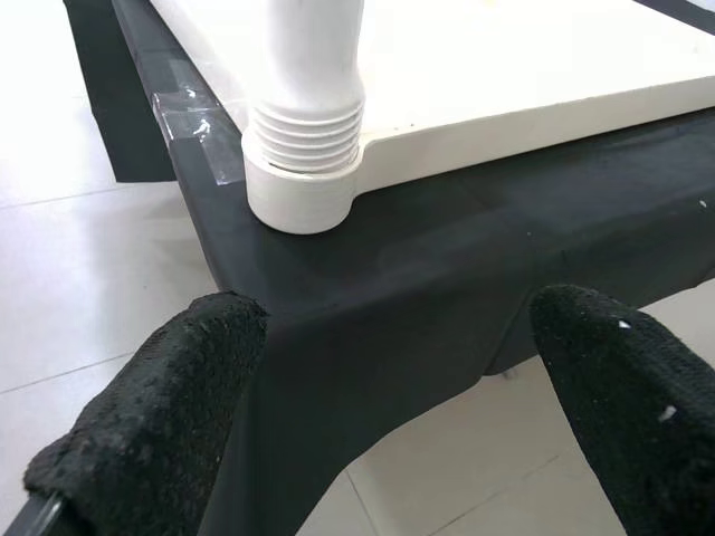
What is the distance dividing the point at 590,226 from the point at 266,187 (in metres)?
0.193

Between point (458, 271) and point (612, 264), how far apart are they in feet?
0.421

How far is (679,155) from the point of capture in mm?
343

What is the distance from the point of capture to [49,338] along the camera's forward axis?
2.838ft

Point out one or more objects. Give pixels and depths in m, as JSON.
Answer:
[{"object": "ribbed socket", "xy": [305, 141], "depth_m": 0.190}]

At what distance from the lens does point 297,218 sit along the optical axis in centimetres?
22.2

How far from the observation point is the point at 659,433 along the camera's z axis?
2.48 inches

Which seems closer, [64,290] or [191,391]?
[191,391]

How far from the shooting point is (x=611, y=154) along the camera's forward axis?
0.331 metres

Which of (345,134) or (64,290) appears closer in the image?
(345,134)

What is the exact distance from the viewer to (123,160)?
89.2cm

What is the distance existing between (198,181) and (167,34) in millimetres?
210

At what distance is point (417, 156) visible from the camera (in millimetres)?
258

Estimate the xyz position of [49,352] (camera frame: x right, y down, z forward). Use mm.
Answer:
(-586, 156, 851)

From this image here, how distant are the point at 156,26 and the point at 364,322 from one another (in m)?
0.342

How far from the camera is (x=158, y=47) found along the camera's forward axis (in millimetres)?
361

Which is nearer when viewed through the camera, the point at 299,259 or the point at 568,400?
the point at 568,400

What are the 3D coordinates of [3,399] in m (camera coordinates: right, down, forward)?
(-0.622, 0.227, 0.789)
